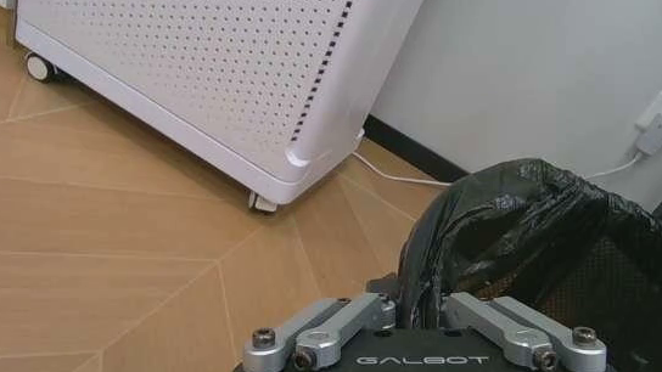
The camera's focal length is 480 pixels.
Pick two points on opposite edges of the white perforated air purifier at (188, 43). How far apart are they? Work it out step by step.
True span ≈ 64.2 cm
Opposite edges: (21, 43), (400, 43)
Span in the image = 400 - 21 = 379 px
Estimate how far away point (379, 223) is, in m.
0.951
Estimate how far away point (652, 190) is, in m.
1.048
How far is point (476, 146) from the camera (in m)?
1.153
